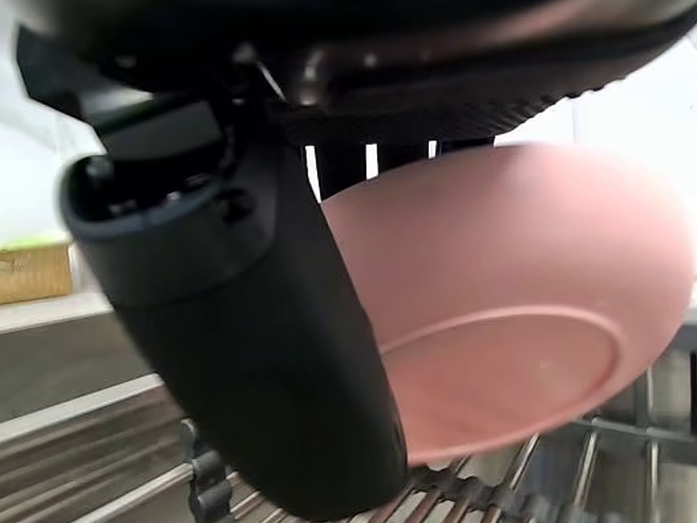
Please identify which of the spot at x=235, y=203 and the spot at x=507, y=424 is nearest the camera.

the spot at x=235, y=203

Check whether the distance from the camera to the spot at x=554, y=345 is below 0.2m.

yep

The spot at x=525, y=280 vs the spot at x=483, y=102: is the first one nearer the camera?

nope

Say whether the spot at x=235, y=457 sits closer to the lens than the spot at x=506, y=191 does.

yep

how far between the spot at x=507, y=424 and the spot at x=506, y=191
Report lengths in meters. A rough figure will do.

0.09m

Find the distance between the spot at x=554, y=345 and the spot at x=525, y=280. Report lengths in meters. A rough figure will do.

0.03m

